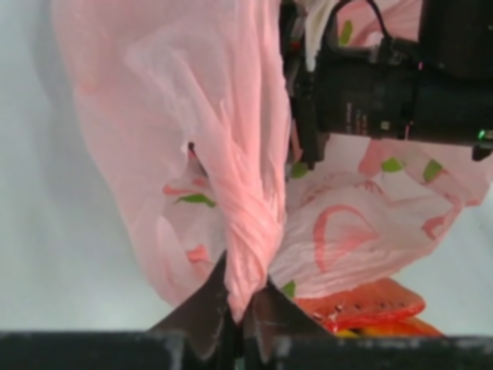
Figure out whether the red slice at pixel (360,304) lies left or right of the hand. right
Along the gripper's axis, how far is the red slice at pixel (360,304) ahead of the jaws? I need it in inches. around 2.3 inches
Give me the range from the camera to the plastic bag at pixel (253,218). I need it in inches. around 4.6 inches
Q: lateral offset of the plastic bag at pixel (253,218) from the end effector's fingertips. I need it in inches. 0.2 inches right
